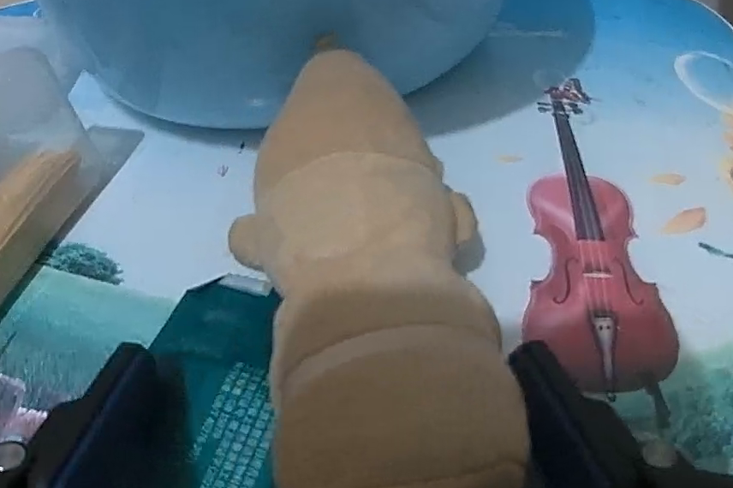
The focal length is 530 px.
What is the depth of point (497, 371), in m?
0.079
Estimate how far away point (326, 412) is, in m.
0.075
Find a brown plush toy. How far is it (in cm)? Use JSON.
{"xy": [402, 425], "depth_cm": 7.1}
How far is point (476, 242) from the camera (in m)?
0.148
